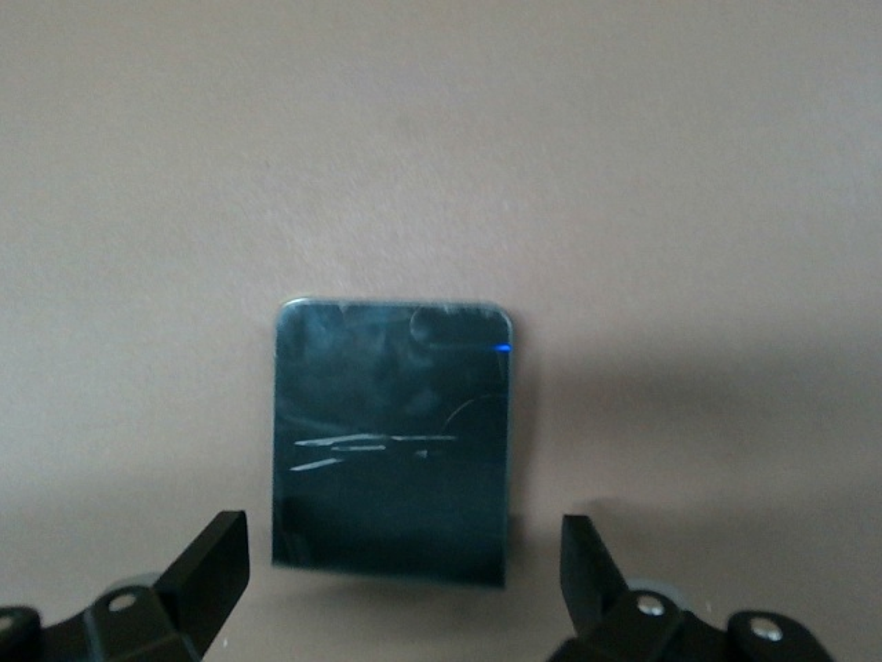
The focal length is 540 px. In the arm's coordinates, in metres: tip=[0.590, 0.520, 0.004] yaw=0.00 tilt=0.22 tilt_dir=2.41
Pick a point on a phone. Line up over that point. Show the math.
Phone: pixel (390, 444)
Where the gripper would land: (409, 527)
Error right in the image: about -0.005 m
Error up in the image: about 0.025 m
Image right, in the arm's axes = (cos(yaw), sin(yaw)) = (cos(0.00), sin(0.00)) = (1.000, 0.000)
Image up, in the arm's axes = (-sin(yaw), cos(yaw)) = (0.000, 1.000)
Move = error right * image right + error up * image up = -0.005 * (1.000, 0.000) + 0.025 * (0.000, 1.000) = (-0.005, 0.025) m
Target = tip + move = (0.590, 0.520) + (-0.005, 0.025) = (0.585, 0.545) m
Distance to move = sqrt((-0.005)^2 + 0.025^2) = 0.025 m
Lined up before the move (within 0.02 m)? 0.025 >= 0.02, so no
